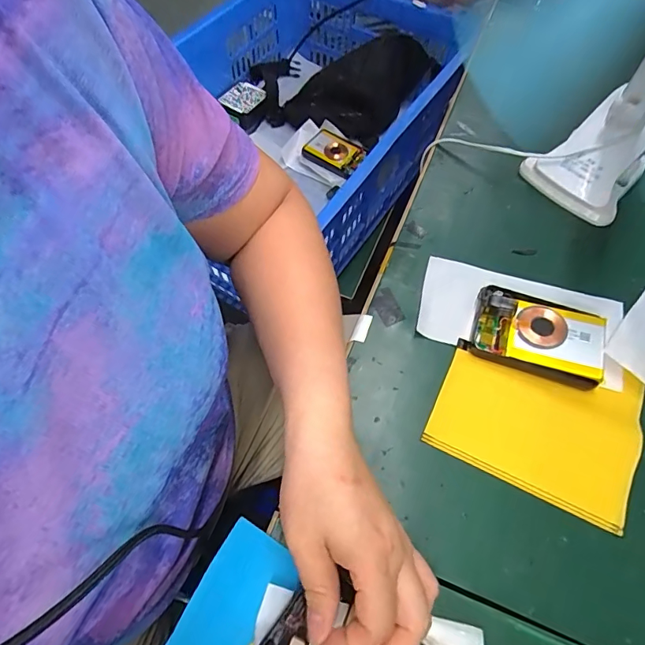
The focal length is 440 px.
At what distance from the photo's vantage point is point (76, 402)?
221mm

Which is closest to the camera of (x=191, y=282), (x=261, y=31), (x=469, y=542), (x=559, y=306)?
(x=191, y=282)

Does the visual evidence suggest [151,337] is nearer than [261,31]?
Yes

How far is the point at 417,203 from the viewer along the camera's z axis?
0.471m

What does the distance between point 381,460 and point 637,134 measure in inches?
15.94

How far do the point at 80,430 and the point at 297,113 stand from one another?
747mm

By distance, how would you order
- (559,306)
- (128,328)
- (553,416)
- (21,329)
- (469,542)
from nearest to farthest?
(21,329), (128,328), (469,542), (553,416), (559,306)

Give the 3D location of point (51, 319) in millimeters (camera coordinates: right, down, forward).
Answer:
(-126, -1, 205)

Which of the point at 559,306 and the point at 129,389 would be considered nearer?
the point at 129,389

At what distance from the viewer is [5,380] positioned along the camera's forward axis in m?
0.192

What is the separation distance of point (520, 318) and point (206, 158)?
28.7 centimetres

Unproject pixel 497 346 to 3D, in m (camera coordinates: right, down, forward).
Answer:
(0.151, 0.021, 0.382)

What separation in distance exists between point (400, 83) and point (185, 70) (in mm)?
614

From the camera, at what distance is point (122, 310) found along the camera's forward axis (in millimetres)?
229

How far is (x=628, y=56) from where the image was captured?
2.513 feet

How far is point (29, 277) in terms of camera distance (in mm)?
195

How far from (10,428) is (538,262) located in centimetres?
43.9

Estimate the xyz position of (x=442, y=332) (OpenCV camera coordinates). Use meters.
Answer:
(0.106, 0.009, 0.391)

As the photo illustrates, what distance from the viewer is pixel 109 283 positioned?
22.0 cm

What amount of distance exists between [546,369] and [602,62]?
739 millimetres

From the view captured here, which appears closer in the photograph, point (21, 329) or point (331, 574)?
point (21, 329)

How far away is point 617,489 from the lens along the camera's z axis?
0.329 m

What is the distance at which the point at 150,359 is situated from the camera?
0.817 ft
